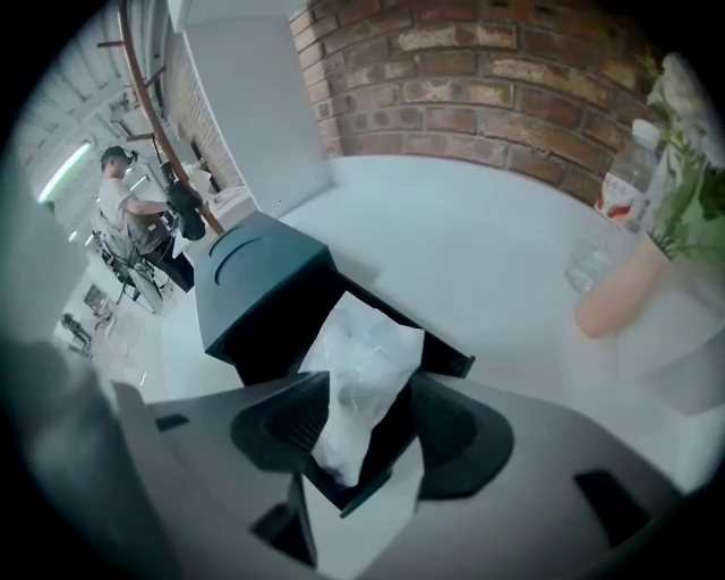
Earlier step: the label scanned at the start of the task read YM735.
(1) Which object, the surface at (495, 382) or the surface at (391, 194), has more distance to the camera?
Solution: surface at (391, 194)
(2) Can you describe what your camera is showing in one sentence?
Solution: A gripper holds a crumpled white item over an open dark box on a white surface, with a brick wall, a bottle and flowers nearby and a person in a cap in the background.
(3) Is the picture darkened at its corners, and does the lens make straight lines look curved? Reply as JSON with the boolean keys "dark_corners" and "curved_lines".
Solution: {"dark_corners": true, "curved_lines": true}
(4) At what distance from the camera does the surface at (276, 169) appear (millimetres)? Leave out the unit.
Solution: 334
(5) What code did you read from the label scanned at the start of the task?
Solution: YM735
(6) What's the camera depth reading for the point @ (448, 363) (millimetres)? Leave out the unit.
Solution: 118
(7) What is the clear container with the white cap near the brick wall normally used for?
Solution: Holding a drink
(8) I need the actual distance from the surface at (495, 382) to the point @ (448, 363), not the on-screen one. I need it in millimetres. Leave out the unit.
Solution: 69
